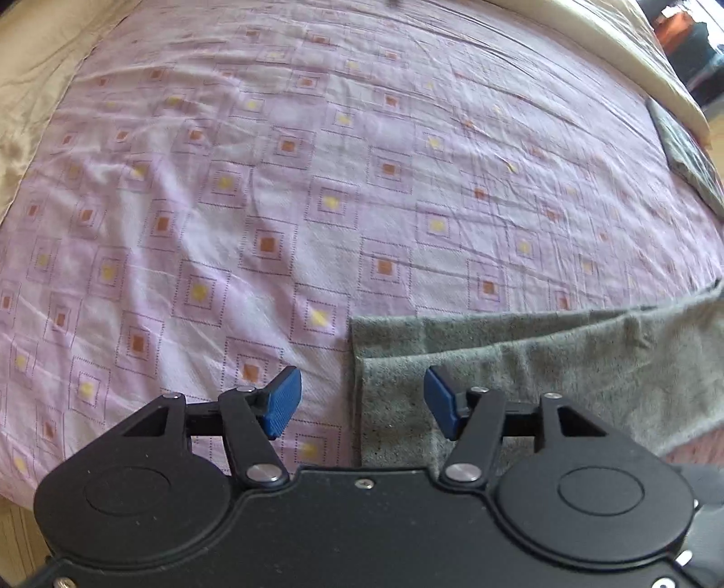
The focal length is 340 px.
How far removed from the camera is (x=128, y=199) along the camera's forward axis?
204 mm

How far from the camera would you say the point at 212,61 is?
0.255 meters

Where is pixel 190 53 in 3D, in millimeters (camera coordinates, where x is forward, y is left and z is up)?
(254, 186, 258)

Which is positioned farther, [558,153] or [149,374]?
[558,153]

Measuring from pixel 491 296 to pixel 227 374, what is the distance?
19.1 cm

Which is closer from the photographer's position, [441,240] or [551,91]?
[441,240]

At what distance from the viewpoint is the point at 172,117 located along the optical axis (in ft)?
0.751

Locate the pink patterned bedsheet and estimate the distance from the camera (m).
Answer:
(316, 180), 0.238 m

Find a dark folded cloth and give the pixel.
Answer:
(688, 153)

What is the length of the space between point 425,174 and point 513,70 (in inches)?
10.59

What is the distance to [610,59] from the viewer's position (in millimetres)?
472

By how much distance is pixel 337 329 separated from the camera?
21.2 cm

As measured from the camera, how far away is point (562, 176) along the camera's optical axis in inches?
11.91

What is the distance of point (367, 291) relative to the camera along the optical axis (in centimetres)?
22.3

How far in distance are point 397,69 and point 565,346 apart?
309 mm

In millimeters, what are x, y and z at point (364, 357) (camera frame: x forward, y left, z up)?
(203, 1, -37)

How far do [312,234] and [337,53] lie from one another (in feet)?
0.717

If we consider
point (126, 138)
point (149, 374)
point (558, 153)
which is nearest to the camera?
point (149, 374)

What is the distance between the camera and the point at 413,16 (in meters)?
0.345
